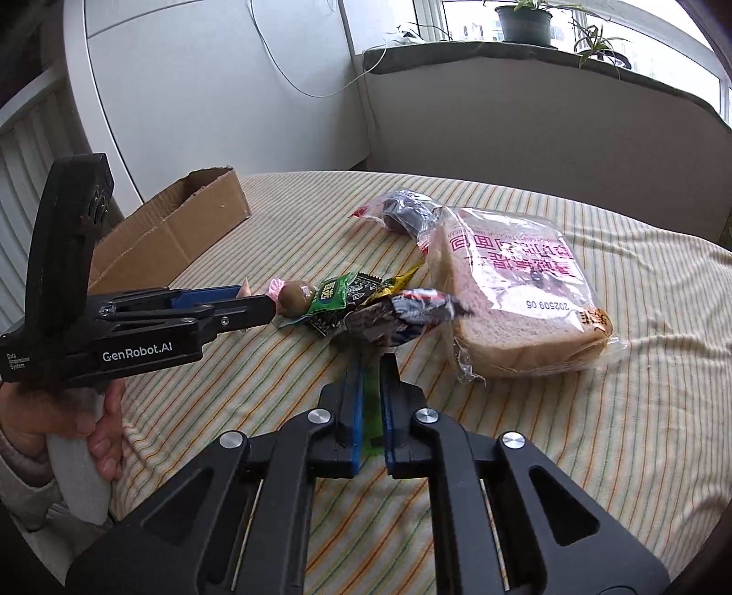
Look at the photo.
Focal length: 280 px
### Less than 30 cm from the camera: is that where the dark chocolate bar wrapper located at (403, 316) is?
Yes

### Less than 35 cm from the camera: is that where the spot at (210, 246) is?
Yes

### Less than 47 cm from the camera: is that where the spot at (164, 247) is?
Yes

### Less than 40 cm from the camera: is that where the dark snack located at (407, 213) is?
Yes

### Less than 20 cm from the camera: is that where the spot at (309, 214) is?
No

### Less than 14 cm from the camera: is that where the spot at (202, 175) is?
No

